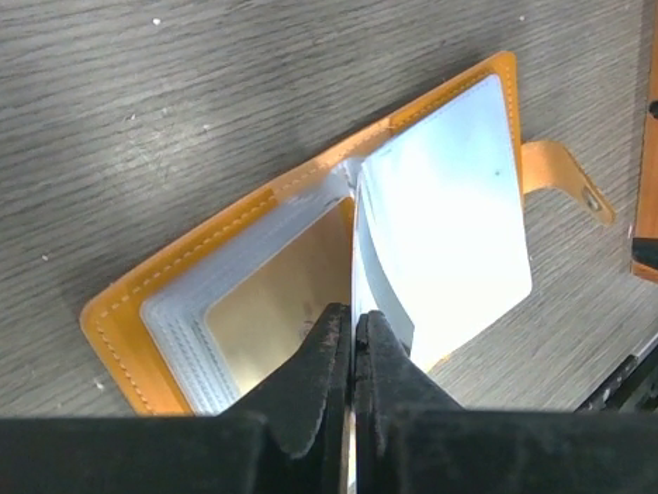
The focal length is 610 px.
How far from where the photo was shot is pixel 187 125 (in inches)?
5.70

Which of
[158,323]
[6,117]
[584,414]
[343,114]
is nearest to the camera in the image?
[584,414]

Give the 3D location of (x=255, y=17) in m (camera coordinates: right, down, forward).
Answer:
(-0.018, -0.055, 0.148)

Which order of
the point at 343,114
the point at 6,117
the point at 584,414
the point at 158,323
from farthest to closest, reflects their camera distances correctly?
the point at 343,114
the point at 158,323
the point at 6,117
the point at 584,414

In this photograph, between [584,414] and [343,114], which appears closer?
[584,414]

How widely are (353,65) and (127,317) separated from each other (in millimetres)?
91

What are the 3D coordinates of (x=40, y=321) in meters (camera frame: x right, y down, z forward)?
(-0.063, 0.016, 0.136)

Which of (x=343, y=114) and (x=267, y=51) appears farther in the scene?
(x=343, y=114)

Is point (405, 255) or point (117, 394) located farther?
point (405, 255)

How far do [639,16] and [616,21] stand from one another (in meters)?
0.020

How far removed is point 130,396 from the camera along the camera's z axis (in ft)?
0.490

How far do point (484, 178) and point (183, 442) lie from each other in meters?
0.185

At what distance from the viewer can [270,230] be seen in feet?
0.515

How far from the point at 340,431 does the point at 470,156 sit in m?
0.138

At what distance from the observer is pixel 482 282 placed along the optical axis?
0.721 feet

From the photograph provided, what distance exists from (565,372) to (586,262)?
0.063 meters

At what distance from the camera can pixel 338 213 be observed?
167 mm

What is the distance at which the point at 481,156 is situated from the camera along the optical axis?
0.200 m

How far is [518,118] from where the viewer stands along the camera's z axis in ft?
0.705

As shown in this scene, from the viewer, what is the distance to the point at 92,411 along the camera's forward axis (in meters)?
0.150

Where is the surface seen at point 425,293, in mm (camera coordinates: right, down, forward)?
(32, 15, 202)

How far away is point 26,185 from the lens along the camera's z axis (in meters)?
0.126

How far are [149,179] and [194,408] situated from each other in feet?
0.191
